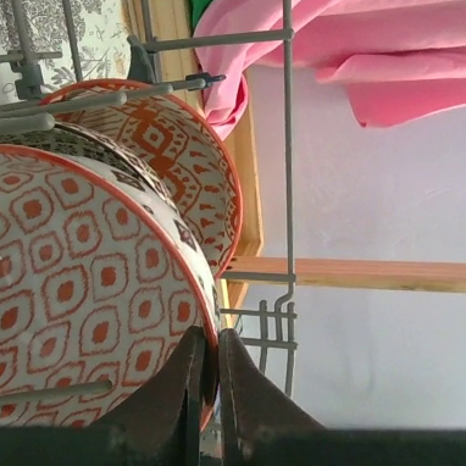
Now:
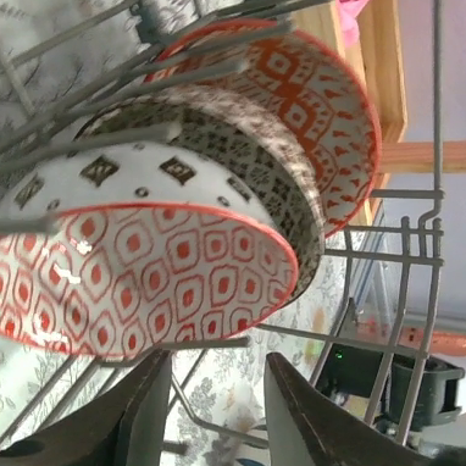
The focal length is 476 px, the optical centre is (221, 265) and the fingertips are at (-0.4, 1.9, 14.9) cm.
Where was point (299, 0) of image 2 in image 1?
[175, 83]
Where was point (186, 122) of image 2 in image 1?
[59, 141]
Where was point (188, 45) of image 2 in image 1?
[69, 96]
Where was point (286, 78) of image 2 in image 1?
[159, 152]
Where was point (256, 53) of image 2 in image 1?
[134, 123]
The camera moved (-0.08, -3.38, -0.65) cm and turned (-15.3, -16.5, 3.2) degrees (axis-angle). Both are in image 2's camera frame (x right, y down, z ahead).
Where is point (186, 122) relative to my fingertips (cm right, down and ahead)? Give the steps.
In image 1: (59, 141)
Lens distortion: small
Without the rotation = (59, 141) rotated by (15.3, 16.5, -3.2) degrees = (183, 9)
Parallax in y = 9 − 122 = -113 px
Pixels from centre = 9 − 265 = -256 px
Depth = (focal length × move down − pixels from centre × move ahead) ÷ parallax = (476 × (-3.38) − (-256) × (-0.65)) ÷ (-113) = (-1608.88 − 166.4) ÷ (-113) = -1775.28 ÷ (-113) = 15.7 cm
Right of the camera = (x − centre x) × depth ÷ focal length = (186 − 221) × 15.7 ÷ 476 = -1.2 cm
Down from the camera = (y − centre y) × depth ÷ focal length = (122 − 265) × 15.7 ÷ 476 = -4.7 cm
Offset = (right, down, depth) − fingertips = (-1.2, -4.7, 15.7) − (-0.4, 1.9, 14.9) = (-0.8, -6.6, 0.8) cm
Between the fingers? no
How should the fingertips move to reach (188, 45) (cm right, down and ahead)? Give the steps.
In image 1: (69, 96)
Lens distortion: small
Without the rotation = (69, 96) rotated by (15.3, 16.5, -3.2) degrees = (187, -46)
Parallax in y = -46 − 45 = -91 px
Pixels from centre = -46 − 265 = -311 px
Depth = (focal length × move down − pixels from centre × move ahead) ÷ parallax = (476 × (-3.38) − (-311) × (-0.65)) ÷ (-91) = (-1608.88 − 202.15) ÷ (-91) = -1811.03 ÷ (-91) = 19.9 cm
Right of the camera = (x − centre x) × depth ÷ focal length = (188 − 221) × 19.9 ÷ 476 = -1.4 cm
Down from the camera = (y − centre y) × depth ÷ focal length = (45 − 265) × 19.9 ÷ 476 = -9.2 cm
Offset = (right, down, depth) − fingertips = (-1.4, -9.2, 19.9) − (-0.4, 1.9, 14.9) = (-1.0, -11.1, 5.0) cm
Between the fingers? no
